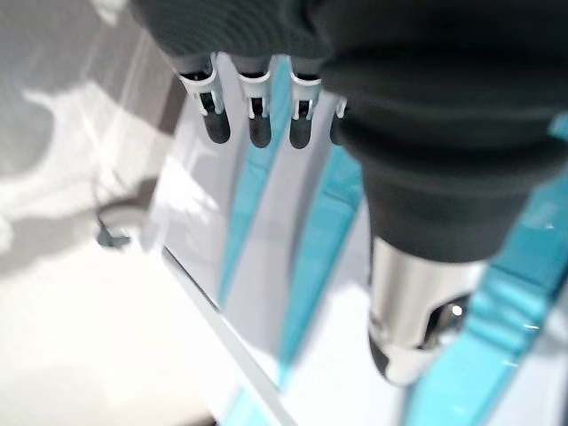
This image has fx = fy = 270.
[request] How far is the surface at (90,80) away from the surface at (193,289)?
[reply] 408 mm
[request] So how far is the surface at (28,38) from the surface at (177,325)?
[reply] 477 mm
[request] How far away from the viewer does the surface at (193,289) sit?
[reply] 324 mm
[request] hey which is further back, the surface at (128,51) or the surface at (167,273)
[reply] the surface at (128,51)
[request] Depth to the surface at (177,325), please.
[reply] 426 mm
